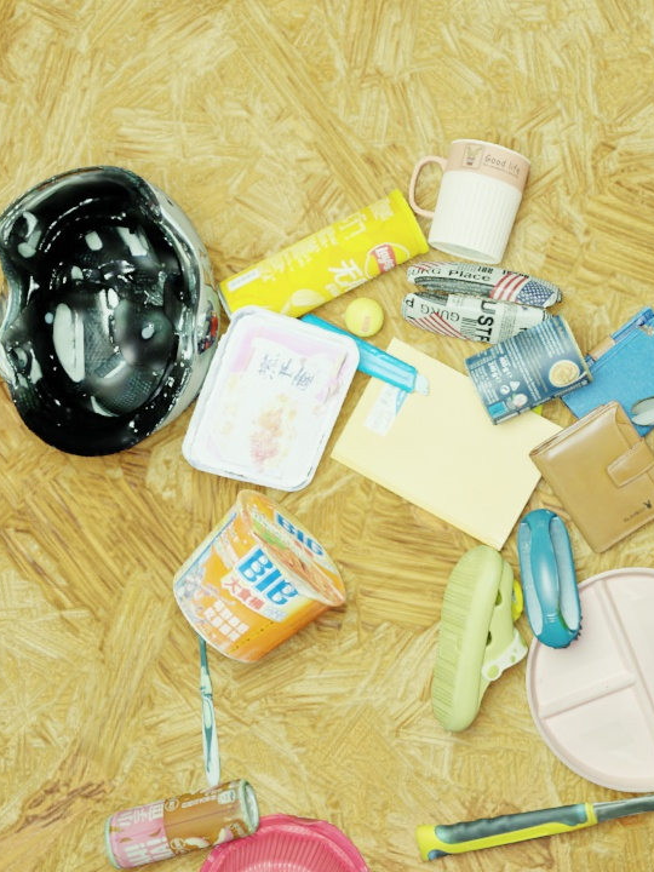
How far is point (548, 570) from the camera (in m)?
1.085
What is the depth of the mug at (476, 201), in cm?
113.6
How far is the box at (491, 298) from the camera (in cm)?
114.8
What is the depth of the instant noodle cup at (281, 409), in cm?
111.7
